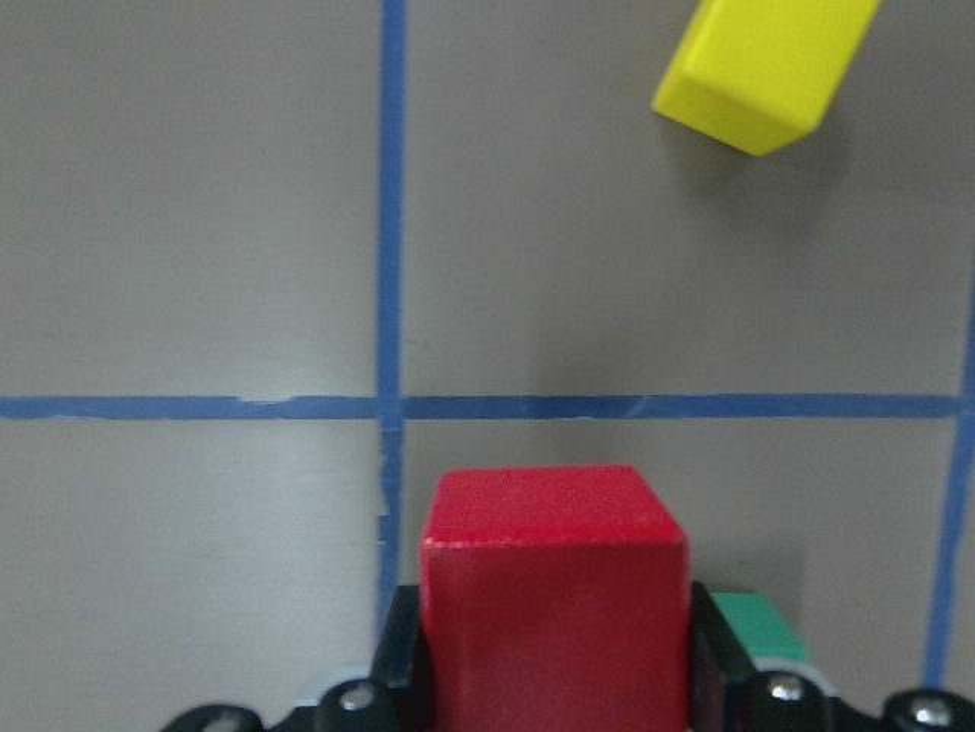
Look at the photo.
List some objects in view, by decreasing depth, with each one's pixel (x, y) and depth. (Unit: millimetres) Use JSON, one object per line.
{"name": "green block", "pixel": [762, 632], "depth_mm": 269}
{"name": "yellow block", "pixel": [754, 77], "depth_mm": 234}

